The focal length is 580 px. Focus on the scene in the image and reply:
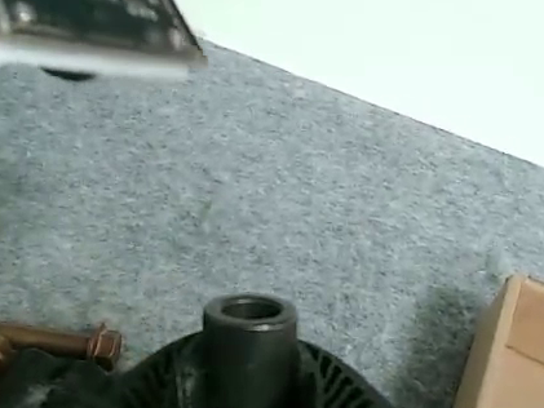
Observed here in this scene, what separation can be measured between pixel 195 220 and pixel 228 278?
0.043m

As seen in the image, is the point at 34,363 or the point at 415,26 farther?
the point at 415,26

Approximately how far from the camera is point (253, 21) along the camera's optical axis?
0.465 meters

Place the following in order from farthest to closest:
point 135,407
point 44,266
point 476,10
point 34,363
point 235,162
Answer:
point 476,10 → point 235,162 → point 44,266 → point 34,363 → point 135,407

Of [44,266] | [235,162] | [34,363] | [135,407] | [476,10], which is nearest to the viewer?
[135,407]

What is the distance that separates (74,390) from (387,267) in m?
0.182

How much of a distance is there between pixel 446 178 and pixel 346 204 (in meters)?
0.096

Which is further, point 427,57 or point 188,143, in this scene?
point 427,57

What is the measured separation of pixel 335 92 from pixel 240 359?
0.379m

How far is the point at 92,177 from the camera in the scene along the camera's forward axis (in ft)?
1.039

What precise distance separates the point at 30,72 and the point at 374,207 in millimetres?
233

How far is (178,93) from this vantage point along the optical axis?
16.05 inches

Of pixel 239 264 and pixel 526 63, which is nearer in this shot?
pixel 239 264

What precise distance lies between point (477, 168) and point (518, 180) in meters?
0.033

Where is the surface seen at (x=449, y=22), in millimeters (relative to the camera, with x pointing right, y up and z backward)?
(127, 130, -427)

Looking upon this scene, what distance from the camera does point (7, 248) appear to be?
0.865 feet

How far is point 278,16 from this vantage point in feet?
1.499

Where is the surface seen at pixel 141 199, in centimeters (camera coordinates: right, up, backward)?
(-7.0, 0.2, -31.3)

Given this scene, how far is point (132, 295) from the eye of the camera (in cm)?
26.1

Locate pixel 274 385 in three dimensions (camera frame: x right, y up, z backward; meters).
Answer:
(0.001, -0.037, -0.116)

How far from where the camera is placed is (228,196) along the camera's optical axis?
0.332m

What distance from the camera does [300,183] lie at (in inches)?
14.22

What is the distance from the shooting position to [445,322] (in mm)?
299
